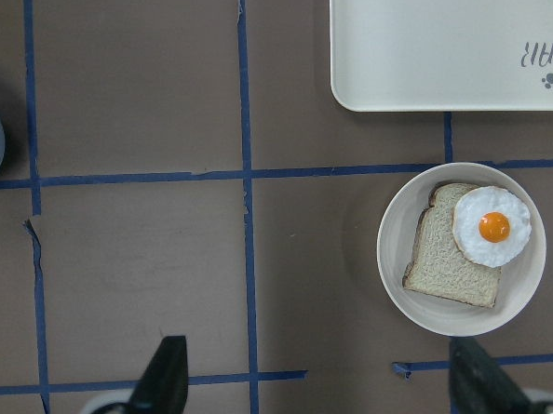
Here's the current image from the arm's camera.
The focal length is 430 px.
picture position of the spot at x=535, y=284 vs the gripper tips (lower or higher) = higher
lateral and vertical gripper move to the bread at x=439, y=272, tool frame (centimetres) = 16.5 right, 7.0 down
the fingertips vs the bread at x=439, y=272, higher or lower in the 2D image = lower
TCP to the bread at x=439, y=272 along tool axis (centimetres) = 32.6
